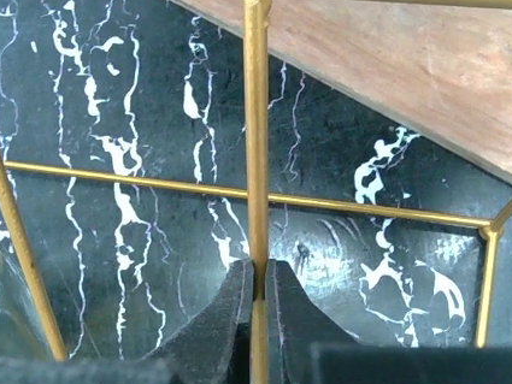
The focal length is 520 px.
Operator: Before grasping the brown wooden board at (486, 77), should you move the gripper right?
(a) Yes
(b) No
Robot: a
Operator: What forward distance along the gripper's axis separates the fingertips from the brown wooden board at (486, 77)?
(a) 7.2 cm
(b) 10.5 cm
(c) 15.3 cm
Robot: c
